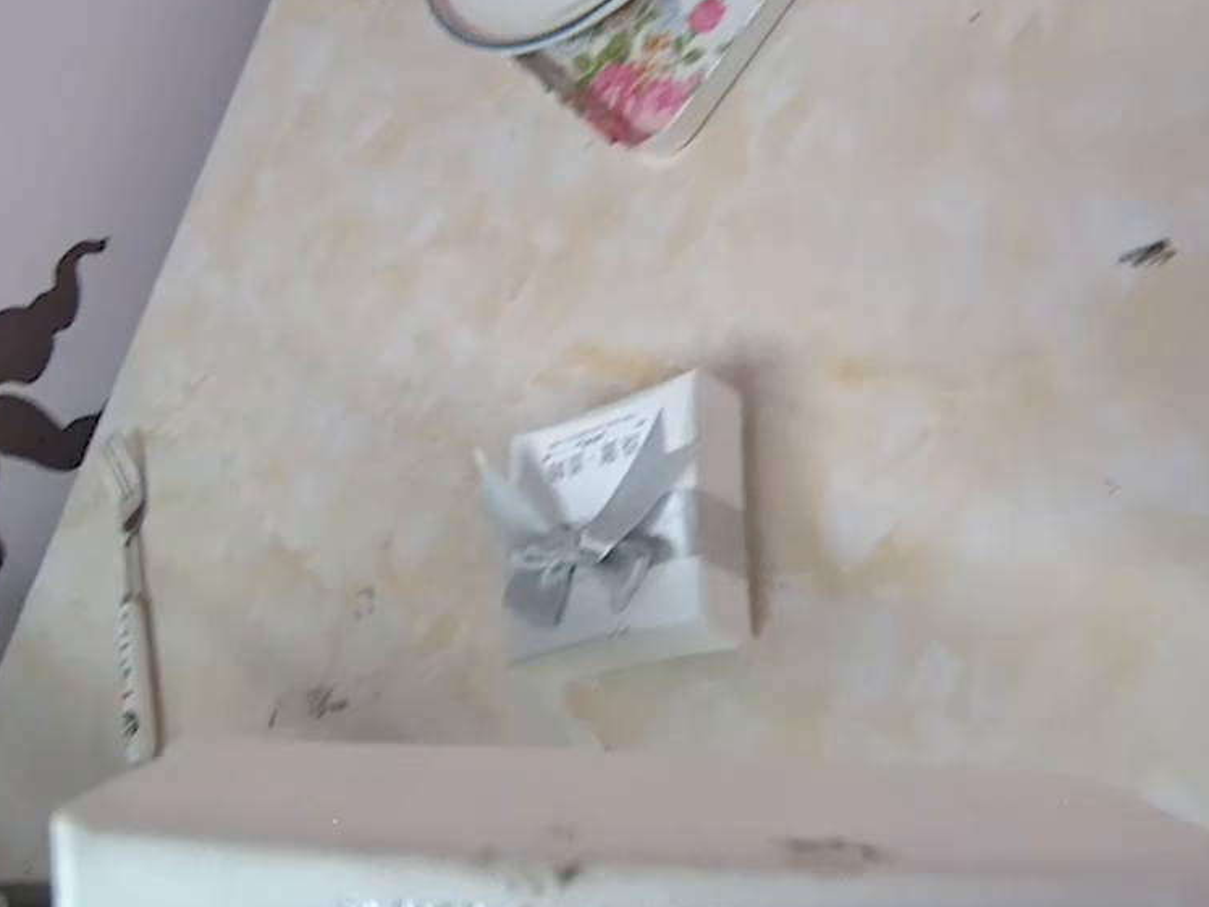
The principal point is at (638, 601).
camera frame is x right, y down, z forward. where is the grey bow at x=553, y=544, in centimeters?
(-1.9, -0.6, 33.0)
